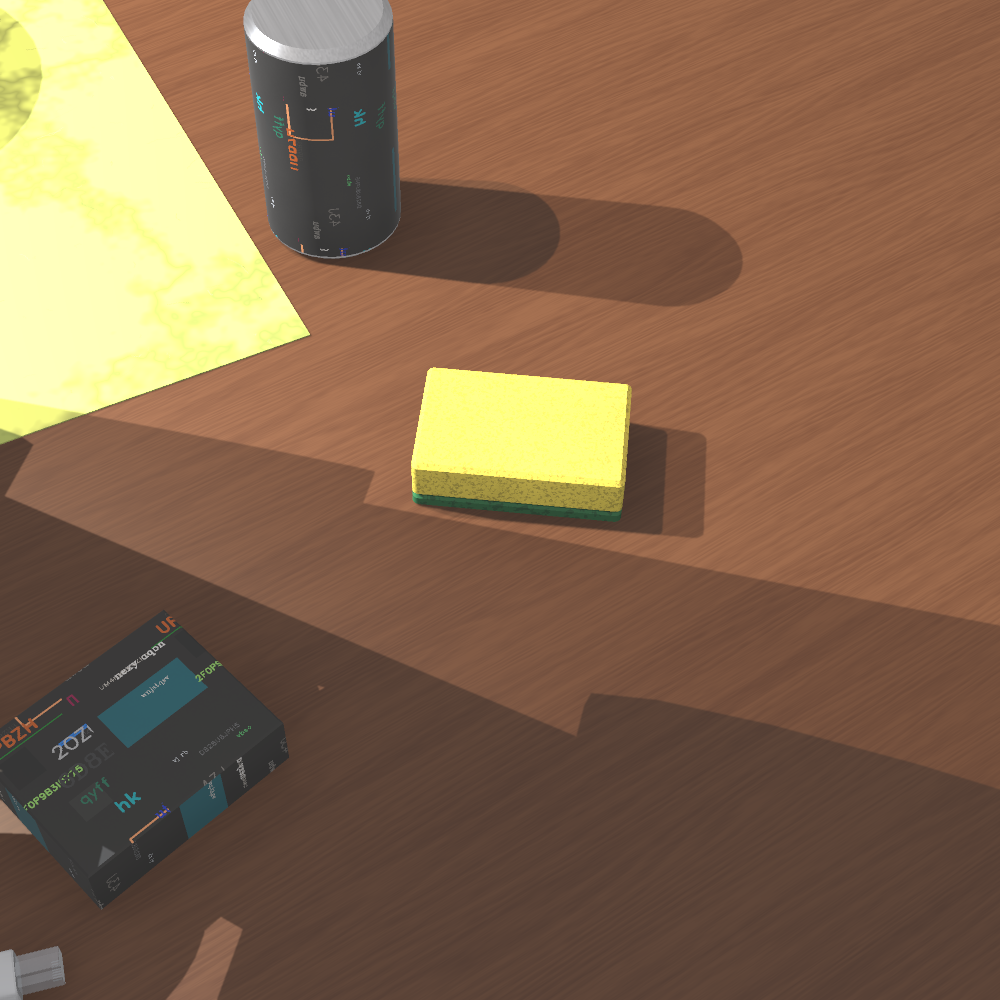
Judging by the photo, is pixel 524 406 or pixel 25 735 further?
pixel 524 406

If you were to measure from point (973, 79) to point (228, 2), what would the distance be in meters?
0.42

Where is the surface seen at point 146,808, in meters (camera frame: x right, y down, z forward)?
(-0.126, 0.110, 0.581)

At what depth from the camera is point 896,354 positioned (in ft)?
2.50

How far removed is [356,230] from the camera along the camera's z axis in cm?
78.1

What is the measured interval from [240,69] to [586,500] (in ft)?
1.17

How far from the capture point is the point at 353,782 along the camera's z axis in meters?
0.62

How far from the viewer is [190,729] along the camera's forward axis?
0.60 metres

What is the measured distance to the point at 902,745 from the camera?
2.078ft

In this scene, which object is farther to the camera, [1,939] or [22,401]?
[22,401]

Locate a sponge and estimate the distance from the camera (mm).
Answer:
[522, 444], 691 mm

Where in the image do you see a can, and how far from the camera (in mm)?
(326,121), 727 mm

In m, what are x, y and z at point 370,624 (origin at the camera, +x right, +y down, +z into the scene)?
(-0.053, 0.051, 0.664)

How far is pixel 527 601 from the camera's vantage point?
67.3 cm

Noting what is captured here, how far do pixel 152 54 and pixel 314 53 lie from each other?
229 millimetres

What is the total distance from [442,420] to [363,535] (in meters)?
0.06

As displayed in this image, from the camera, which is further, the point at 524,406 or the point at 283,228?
the point at 283,228

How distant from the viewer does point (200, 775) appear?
590 mm

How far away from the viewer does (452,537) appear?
2.272 feet
